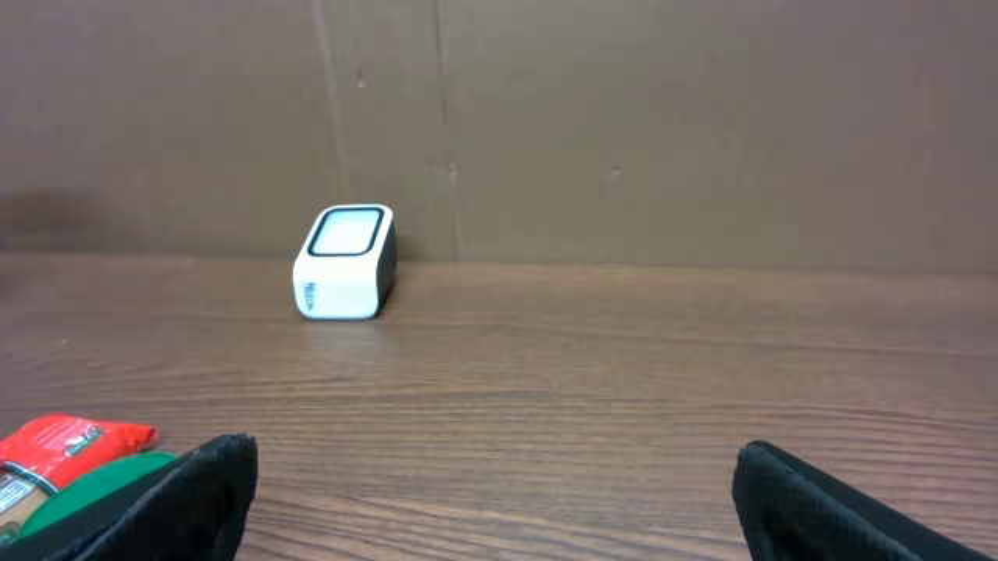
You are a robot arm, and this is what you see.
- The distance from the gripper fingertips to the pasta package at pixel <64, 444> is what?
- 14.4 inches
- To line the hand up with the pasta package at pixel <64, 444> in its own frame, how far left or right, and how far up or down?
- 10.9 inches left, 6.3 inches down
